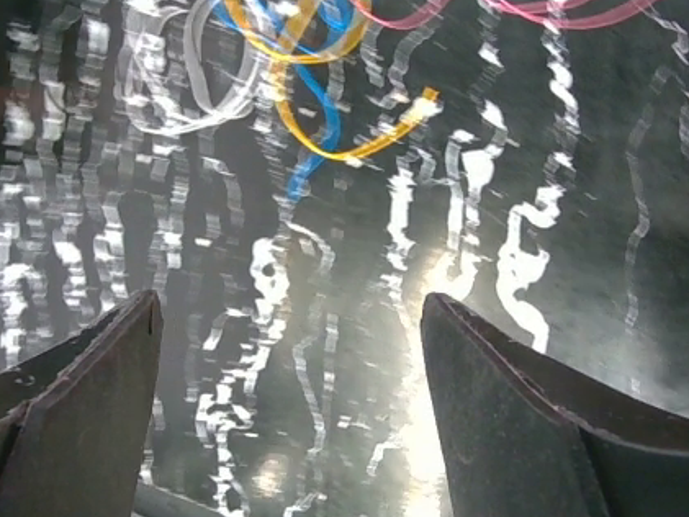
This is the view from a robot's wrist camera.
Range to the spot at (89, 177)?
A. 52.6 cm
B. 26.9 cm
A. 52.6 cm
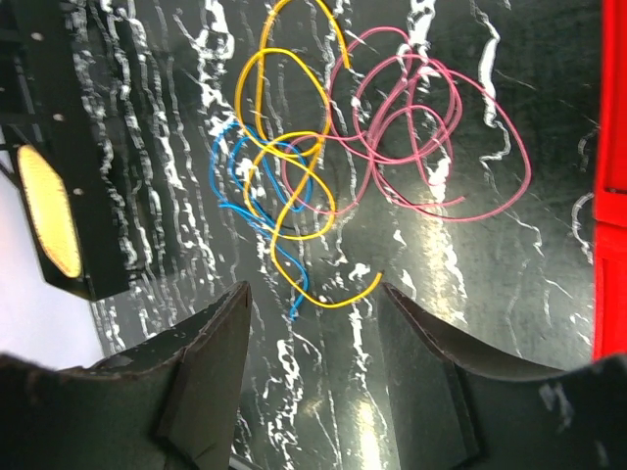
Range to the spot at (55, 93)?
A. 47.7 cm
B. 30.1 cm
A. 47.7 cm
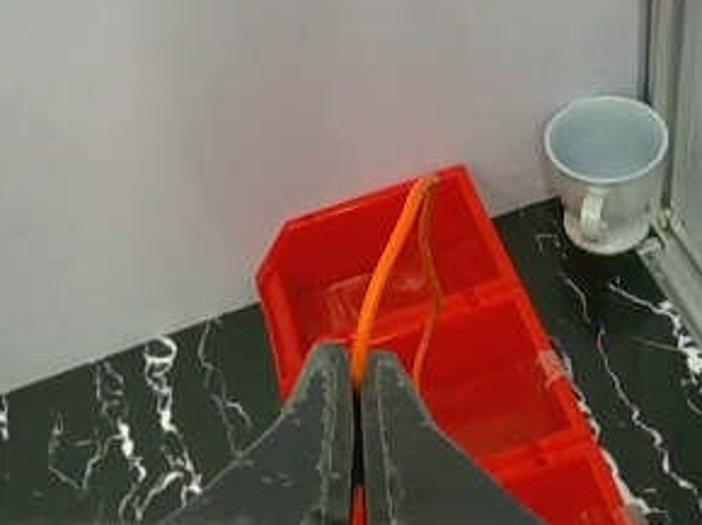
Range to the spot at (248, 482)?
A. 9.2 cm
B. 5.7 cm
A. 9.2 cm
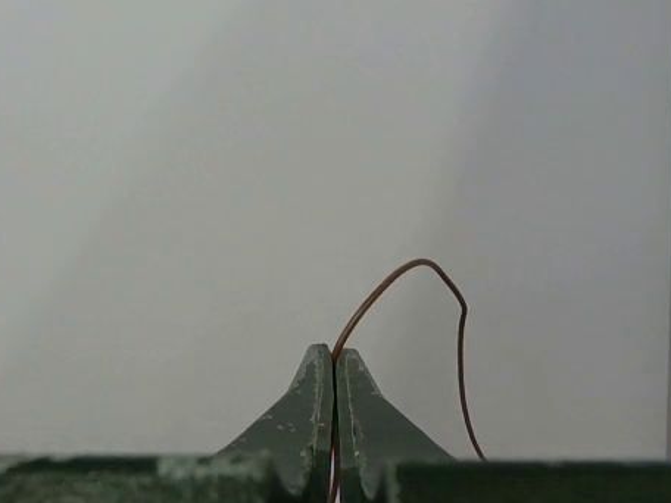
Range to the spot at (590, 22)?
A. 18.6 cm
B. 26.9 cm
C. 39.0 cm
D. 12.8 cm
C. 39.0 cm
